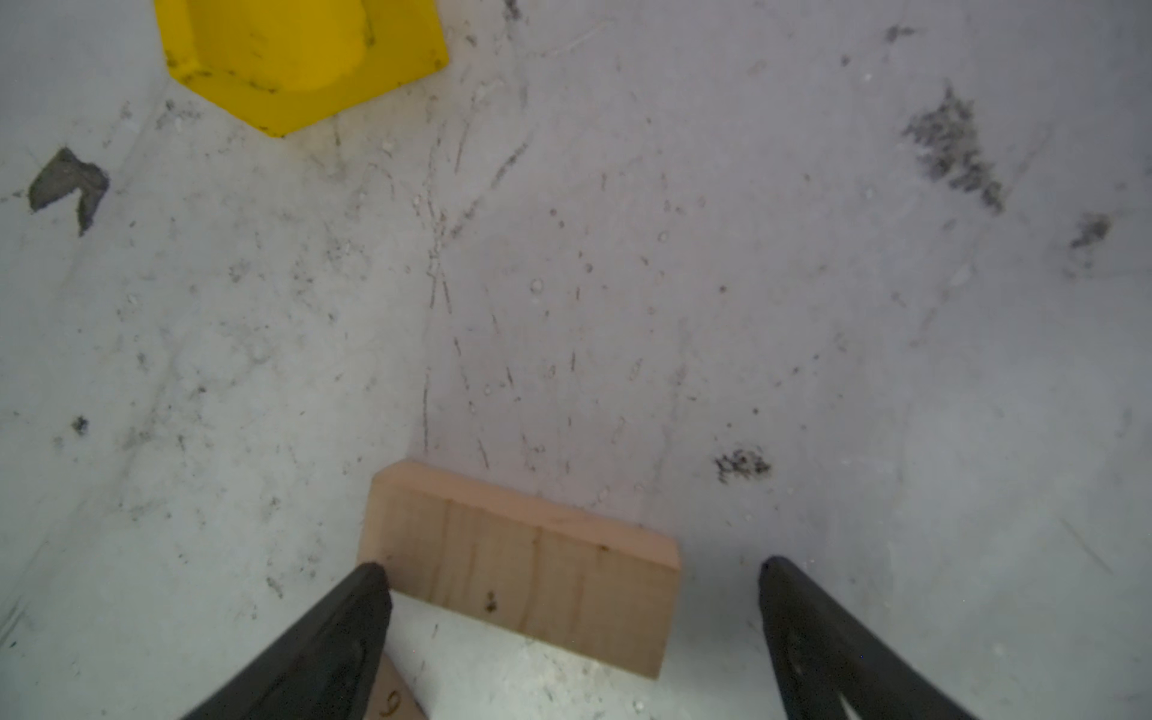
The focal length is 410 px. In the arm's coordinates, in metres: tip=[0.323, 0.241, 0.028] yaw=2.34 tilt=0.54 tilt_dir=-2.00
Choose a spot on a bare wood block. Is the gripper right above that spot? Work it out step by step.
Bare wood block: pixel (573, 578)
Spot straight below the gripper: (564, 579)
Gap right in the image ≈ 0.003 m
Gap up in the image ≈ 0.003 m
Image right, in the arm's axes = (cos(yaw), sin(yaw)) = (cos(2.34), sin(2.34)) = (-0.696, 0.718)
Image up, in the arm's axes = (-sin(yaw), cos(yaw)) = (-0.718, -0.696)
Move = gap right · image right + gap up · image up = 0.003 · (-0.696, 0.718) + 0.003 · (-0.718, -0.696) = (-0.004, 0.000) m
Target = tip + move = (0.323, 0.241) + (-0.004, 0.000) = (0.319, 0.241) m
Distance to move = √((-0.004)² + 0.000²) = 0.004 m
Lined up (within 0.02 m)? 0.004 < 0.02, so yes
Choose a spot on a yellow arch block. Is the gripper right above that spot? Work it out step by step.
Yellow arch block: pixel (285, 61)
Spot straight below the gripper: (564, 579)
Gap right in the image ≈ -0.070 m
Gap up in the image ≈ 0.121 m
Image right, in the arm's axes = (cos(yaw), sin(yaw)) = (cos(2.34), sin(2.34)) = (-0.696, 0.718)
Image up, in the arm's axes = (-sin(yaw), cos(yaw)) = (-0.718, -0.696)
Move = gap right · image right + gap up · image up = -0.070 · (-0.696, 0.718) + 0.121 · (-0.718, -0.696) = (-0.038, -0.134) m
Target = tip + move = (0.323, 0.241) + (-0.038, -0.134) = (0.285, 0.107) m
Distance to move = √((-0.038)² + (-0.134)²) = 0.139 m
Lined up (within 0.02 m)? 0.139 ≥ 0.02, so no
